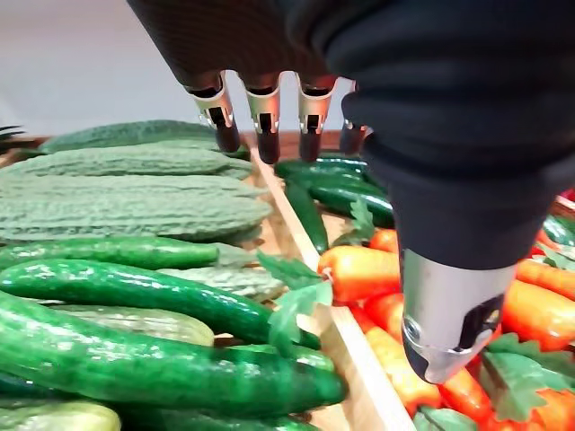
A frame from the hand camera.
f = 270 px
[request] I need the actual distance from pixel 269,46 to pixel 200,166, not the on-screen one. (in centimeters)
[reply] 25.1 cm
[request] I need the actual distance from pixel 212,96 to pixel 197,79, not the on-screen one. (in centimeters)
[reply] 2.6 cm
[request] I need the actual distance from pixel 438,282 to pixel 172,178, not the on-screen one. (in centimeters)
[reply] 27.9 cm
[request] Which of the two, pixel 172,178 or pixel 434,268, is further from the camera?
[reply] Pixel 172,178
